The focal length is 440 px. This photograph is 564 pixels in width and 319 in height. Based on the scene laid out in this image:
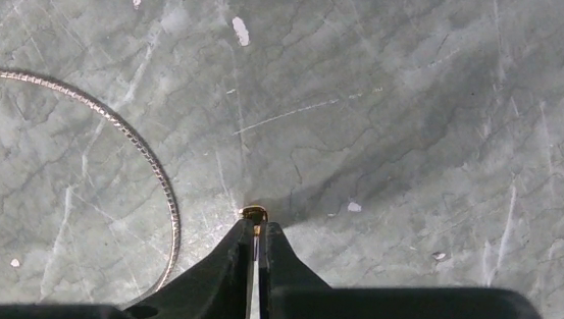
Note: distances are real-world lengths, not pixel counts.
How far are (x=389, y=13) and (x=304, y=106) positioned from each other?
1.40 inches

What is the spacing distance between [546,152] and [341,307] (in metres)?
0.131

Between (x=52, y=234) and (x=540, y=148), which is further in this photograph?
(x=52, y=234)

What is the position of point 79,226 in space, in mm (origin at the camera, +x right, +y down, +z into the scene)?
(-76, 25, 162)

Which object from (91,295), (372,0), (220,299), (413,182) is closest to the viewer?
(220,299)

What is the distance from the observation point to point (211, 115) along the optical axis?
0.462 ft

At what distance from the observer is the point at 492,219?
0.149 meters

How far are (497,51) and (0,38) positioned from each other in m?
0.148

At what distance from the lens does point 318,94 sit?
136 mm

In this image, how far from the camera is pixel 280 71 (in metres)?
0.134

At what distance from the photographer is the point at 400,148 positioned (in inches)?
5.54

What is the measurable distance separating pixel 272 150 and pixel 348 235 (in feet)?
0.135

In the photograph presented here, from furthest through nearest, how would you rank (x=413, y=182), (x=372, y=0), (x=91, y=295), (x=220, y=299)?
(x=91, y=295) > (x=413, y=182) > (x=372, y=0) > (x=220, y=299)

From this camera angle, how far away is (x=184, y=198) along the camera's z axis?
0.154 meters

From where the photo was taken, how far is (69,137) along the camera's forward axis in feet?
0.482

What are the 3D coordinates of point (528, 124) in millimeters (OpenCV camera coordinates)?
(75, -10, 135)

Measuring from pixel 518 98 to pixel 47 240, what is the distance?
170 mm

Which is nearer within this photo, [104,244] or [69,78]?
[69,78]

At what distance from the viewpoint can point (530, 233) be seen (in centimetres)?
15.0

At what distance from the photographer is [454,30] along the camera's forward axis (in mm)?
126

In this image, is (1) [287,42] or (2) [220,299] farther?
(1) [287,42]

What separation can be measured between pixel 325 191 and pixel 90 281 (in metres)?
0.102

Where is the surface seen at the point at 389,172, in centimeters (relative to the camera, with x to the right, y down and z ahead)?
(3.5, 0.4, 14.5)
